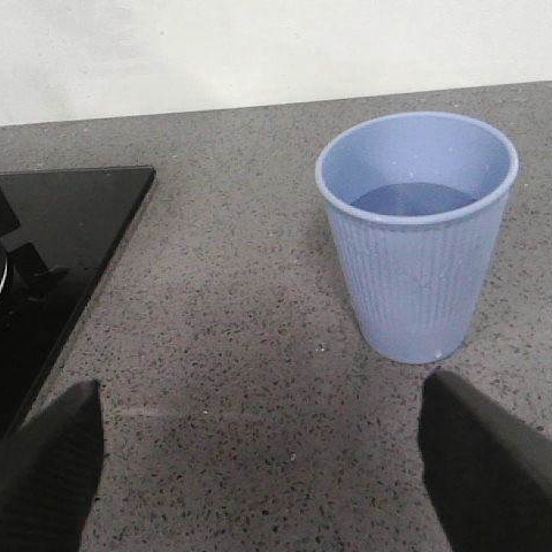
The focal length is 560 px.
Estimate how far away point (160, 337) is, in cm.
33.8
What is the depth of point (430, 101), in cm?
47.9
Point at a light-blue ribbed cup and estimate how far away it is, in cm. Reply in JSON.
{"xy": [414, 269], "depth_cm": 23.1}
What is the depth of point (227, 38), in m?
0.494
